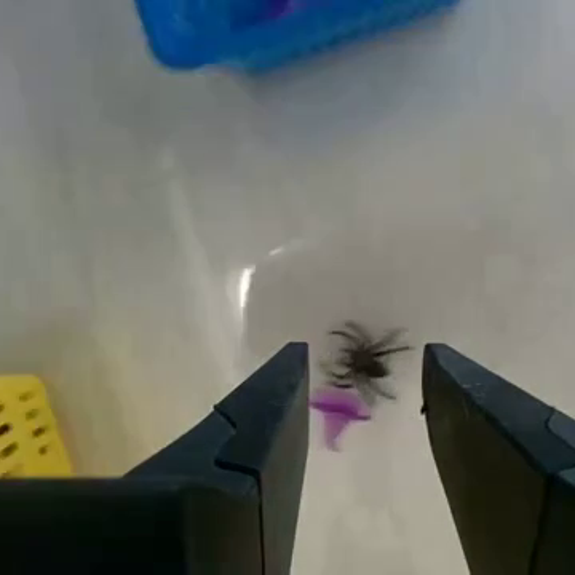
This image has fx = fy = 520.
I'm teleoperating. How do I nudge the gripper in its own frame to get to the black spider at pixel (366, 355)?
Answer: 0.1 inches right, 1.5 inches down and 3.2 inches forward.
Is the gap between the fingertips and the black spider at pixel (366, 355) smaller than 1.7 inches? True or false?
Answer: False.
